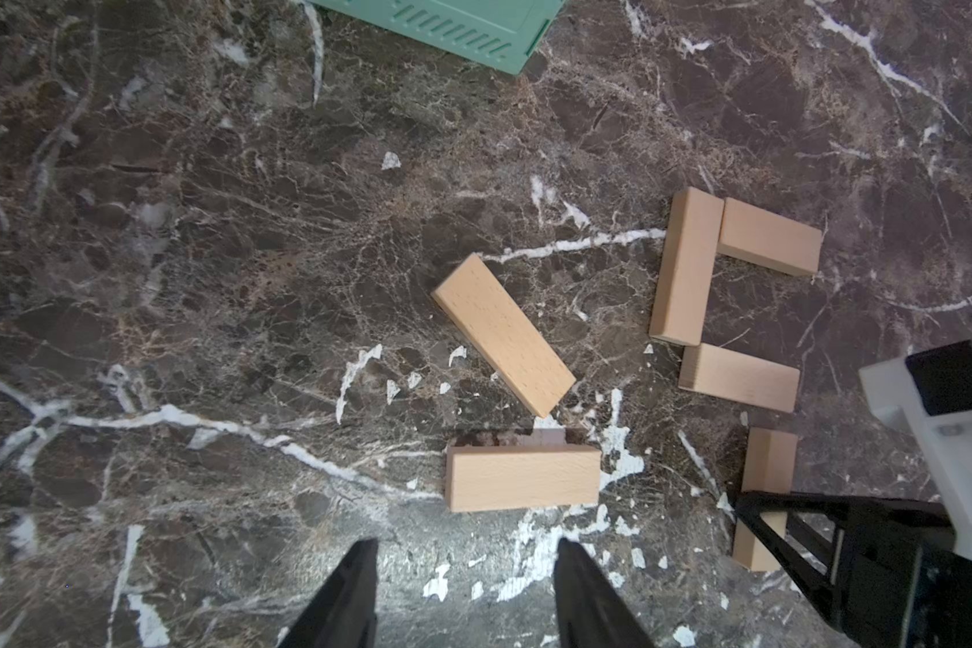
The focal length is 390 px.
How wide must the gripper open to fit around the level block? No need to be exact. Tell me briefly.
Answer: For the level block, the width is 0.03 m.
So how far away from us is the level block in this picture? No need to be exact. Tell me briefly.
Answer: The range from the camera to the level block is 0.21 m.
